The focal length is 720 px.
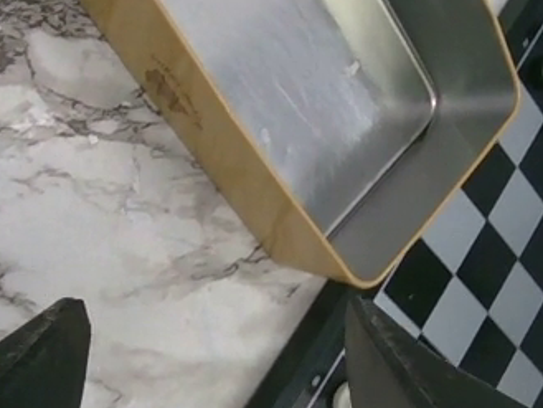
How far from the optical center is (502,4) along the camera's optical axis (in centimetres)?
36.4

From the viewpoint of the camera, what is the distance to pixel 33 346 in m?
0.11

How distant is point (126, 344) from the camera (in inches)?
10.21

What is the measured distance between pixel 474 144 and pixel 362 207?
53 mm

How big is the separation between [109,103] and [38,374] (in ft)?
0.52

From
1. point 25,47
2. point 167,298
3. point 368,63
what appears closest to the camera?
point 25,47

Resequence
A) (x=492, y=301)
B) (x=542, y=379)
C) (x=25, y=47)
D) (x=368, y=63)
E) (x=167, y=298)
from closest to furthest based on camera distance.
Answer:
1. (x=25, y=47)
2. (x=167, y=298)
3. (x=368, y=63)
4. (x=492, y=301)
5. (x=542, y=379)

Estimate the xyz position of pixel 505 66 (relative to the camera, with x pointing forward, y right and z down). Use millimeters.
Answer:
(294, 95, -55)

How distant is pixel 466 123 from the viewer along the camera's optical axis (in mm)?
313

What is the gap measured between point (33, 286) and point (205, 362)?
76 millimetres

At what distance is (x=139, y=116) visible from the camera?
0.26 meters

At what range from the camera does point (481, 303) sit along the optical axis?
0.34 metres

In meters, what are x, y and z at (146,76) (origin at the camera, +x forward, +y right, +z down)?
(0.247, -0.044, -0.044)

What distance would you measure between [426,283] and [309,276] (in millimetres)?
56

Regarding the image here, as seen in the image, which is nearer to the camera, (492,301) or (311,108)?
(311,108)

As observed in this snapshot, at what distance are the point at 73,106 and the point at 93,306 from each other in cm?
7.0

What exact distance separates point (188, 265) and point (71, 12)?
100 millimetres

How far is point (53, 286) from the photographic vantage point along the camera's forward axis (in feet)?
0.80

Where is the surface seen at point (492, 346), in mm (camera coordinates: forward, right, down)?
(349, 107, 69)

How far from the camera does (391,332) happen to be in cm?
12.0

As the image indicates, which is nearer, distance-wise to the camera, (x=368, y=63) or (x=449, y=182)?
(x=449, y=182)

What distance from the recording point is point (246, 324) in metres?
0.29

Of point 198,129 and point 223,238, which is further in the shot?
point 223,238
